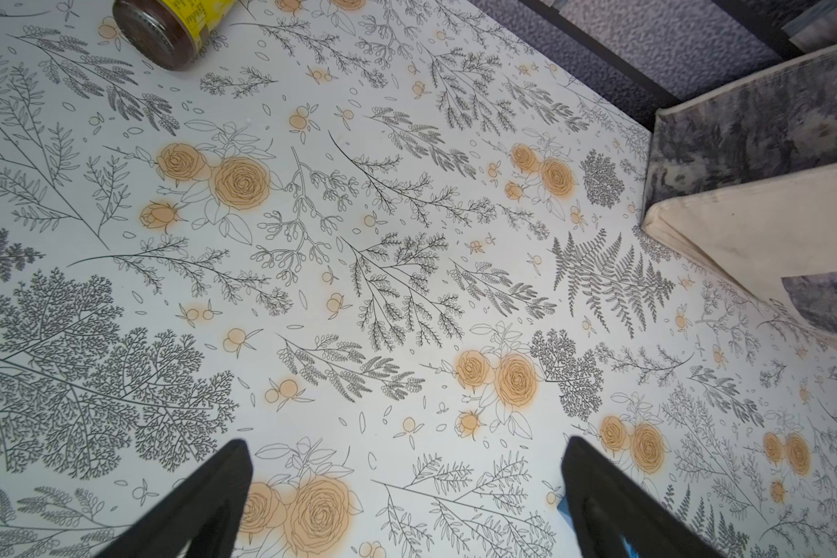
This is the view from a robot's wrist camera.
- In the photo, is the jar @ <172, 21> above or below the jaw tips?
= Above
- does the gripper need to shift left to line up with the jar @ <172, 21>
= Yes
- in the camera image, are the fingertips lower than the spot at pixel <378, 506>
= No
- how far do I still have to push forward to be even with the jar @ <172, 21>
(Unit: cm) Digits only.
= 18.8
